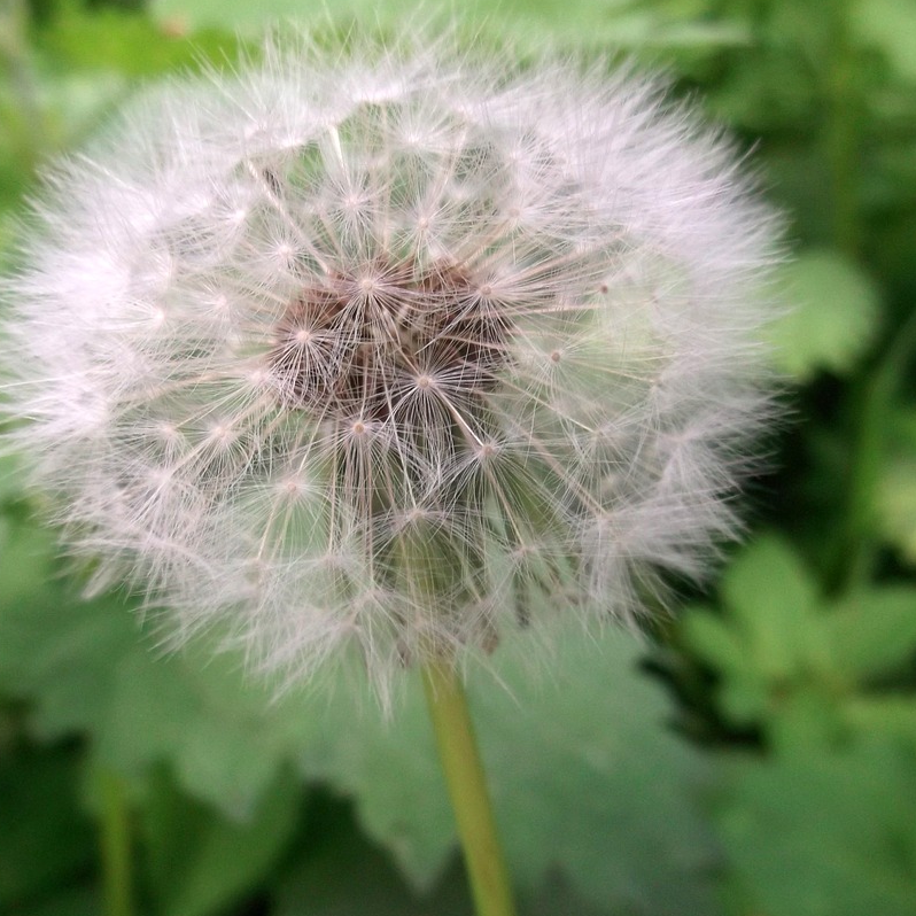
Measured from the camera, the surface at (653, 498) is 10.3cm away.
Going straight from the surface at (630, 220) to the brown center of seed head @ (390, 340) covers 1.8cm.
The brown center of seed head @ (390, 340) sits 10.1cm from the camera.
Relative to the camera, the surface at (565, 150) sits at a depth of 10.9cm.
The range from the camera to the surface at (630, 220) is 10.7cm.
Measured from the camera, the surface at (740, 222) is 11.2cm away.
